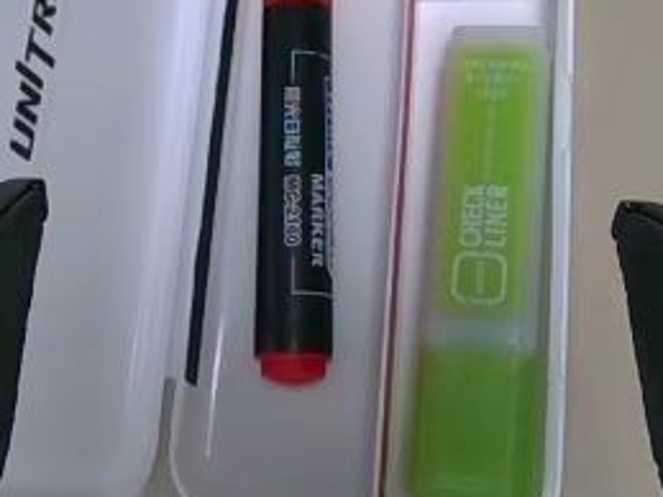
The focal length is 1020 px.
The spot at column 651, row 34 is how far from the camera?
(A) 36.7 cm
(B) 24.4 cm
Answer: B
Range to the green stick located at column 485, row 254?
(A) 37.6 cm
(B) 8.4 cm
(C) 13.9 cm
(D) 22.9 cm
Answer: D
Is the spot at column 559, row 472 nearer than 40 cm to the camera or not?
(A) No
(B) Yes
Answer: B
Please tell me the depth of the red marker located at column 293, row 142 as seen from the camera.
(A) 24.0 cm
(B) 35.4 cm
Answer: A
